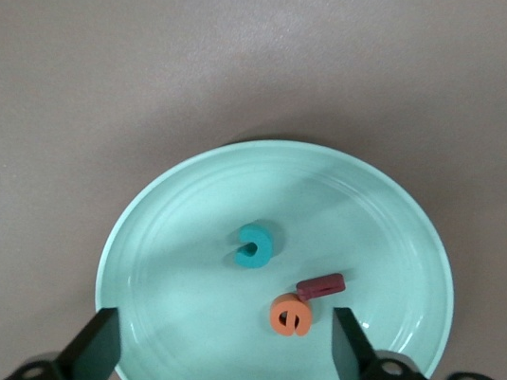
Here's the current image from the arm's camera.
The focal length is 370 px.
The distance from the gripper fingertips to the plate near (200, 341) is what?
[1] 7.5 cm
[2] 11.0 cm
[1] 7.5 cm
